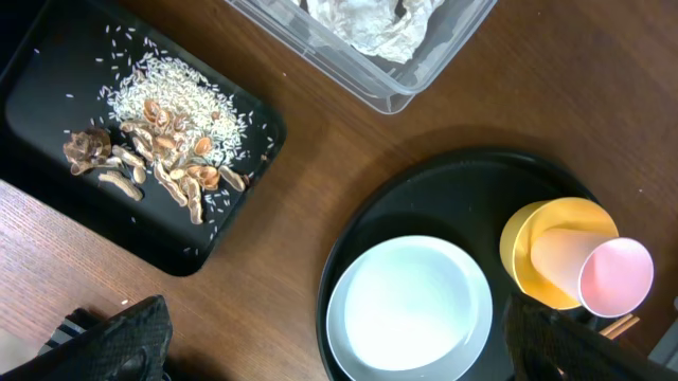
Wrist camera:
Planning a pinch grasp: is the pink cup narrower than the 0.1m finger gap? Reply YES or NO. YES
